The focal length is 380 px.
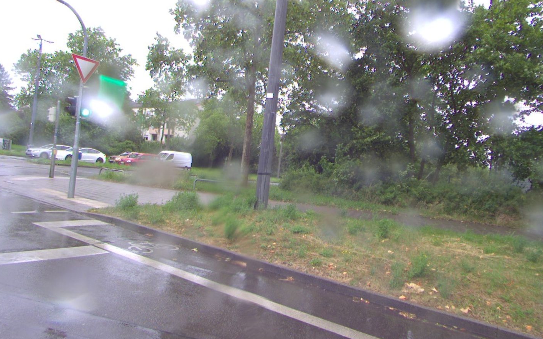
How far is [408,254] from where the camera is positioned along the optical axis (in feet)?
22.3

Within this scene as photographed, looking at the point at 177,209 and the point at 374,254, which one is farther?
the point at 177,209

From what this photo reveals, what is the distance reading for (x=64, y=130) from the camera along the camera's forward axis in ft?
190

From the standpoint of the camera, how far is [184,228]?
26.0ft

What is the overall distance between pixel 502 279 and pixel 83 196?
1106 centimetres

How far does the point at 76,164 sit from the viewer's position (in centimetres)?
2655

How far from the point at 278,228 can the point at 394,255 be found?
8.22ft

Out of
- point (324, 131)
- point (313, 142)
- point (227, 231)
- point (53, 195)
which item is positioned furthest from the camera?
point (324, 131)

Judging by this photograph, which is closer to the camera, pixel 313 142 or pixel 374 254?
pixel 374 254

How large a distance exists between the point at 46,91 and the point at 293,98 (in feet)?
86.5

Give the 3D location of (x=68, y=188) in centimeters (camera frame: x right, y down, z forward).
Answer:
(-699, 63, 1321)

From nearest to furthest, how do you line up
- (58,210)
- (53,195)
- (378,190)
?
(58,210), (53,195), (378,190)

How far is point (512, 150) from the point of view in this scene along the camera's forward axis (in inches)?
547

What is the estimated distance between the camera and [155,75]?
1933cm

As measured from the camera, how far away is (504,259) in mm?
6638

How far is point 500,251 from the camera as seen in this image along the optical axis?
730 cm

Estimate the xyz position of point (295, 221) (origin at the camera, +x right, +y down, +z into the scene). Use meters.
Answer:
(0.56, 1.19, 8.90)

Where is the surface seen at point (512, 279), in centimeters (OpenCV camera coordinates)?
(372, 164, 573)

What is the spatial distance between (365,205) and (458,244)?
6725 mm

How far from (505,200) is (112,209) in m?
12.8

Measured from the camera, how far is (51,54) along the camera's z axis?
1590 inches

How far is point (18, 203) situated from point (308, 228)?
7.17 m

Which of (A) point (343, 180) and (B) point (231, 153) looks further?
(B) point (231, 153)
